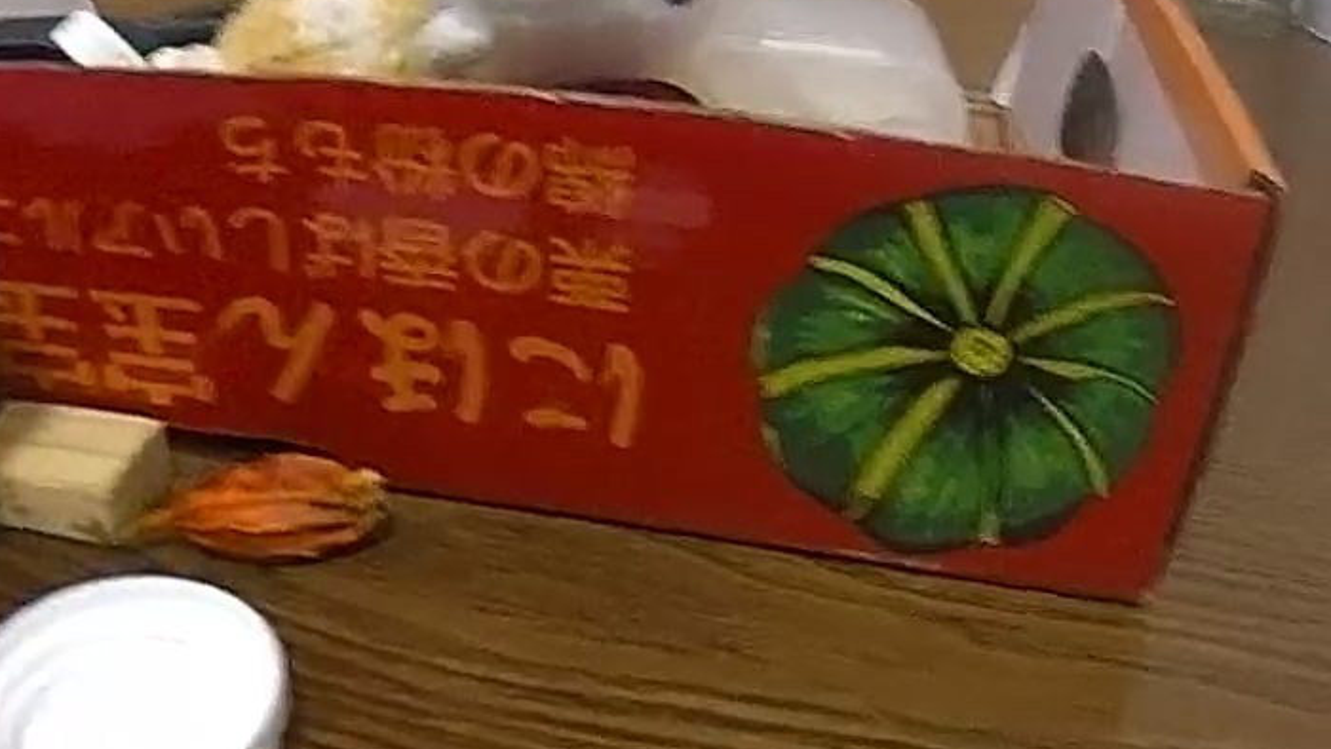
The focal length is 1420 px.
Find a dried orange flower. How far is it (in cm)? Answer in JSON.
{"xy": [280, 506], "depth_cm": 21.3}
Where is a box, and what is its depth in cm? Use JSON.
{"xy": [432, 312], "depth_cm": 20.7}
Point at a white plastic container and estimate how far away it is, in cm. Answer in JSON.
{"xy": [814, 63], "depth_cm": 29.0}
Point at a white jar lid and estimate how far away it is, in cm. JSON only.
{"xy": [122, 710], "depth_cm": 17.0}
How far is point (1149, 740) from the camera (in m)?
0.19
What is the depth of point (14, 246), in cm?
21.7
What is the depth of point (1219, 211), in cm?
16.8
